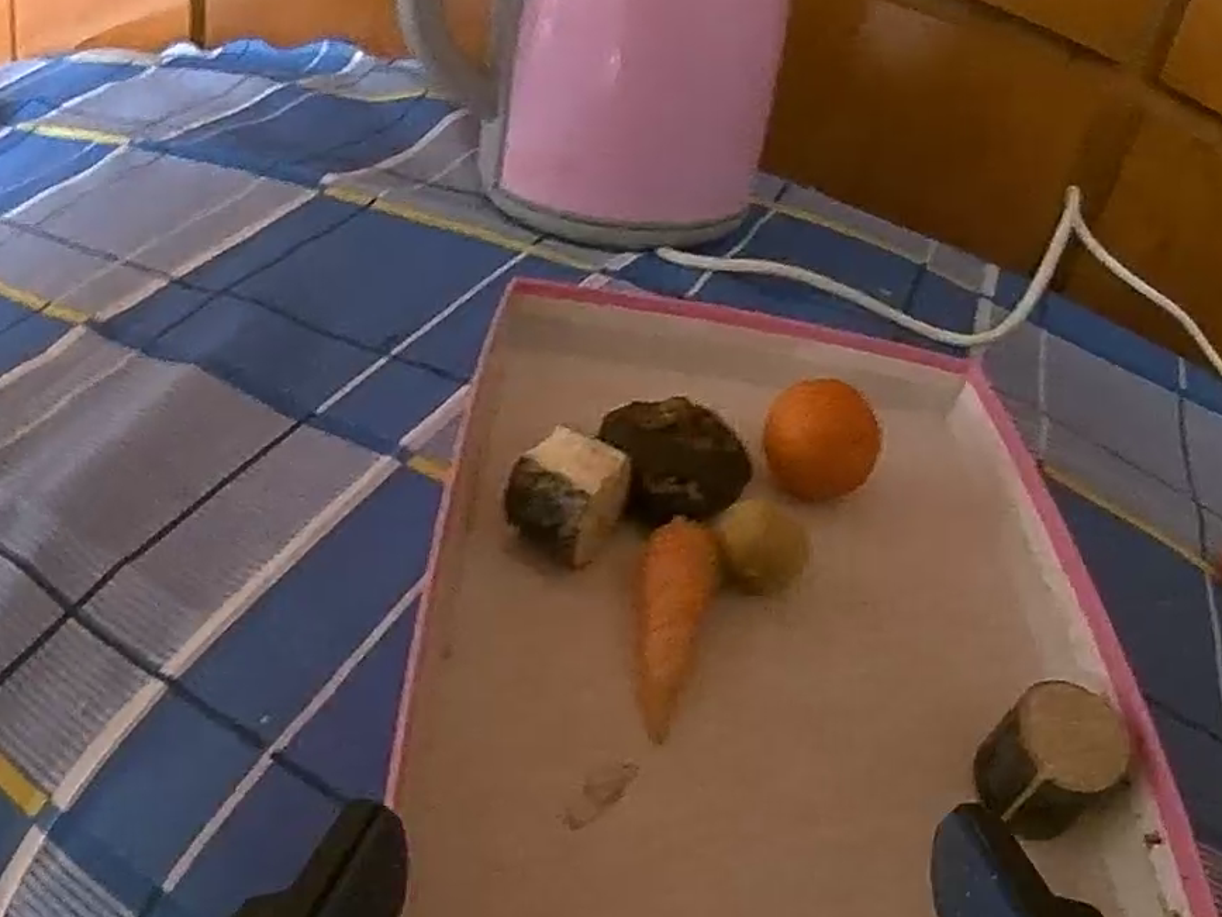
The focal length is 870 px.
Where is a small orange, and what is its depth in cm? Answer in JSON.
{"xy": [825, 438], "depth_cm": 26.3}
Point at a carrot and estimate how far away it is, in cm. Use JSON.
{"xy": [676, 578], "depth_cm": 22.2}
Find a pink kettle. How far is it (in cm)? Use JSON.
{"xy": [621, 100], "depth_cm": 34.3}
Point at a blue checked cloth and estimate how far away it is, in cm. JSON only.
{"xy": [35, 495], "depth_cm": 21.9}
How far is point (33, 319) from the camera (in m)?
0.286
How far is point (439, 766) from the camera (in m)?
0.190
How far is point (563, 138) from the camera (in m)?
0.358
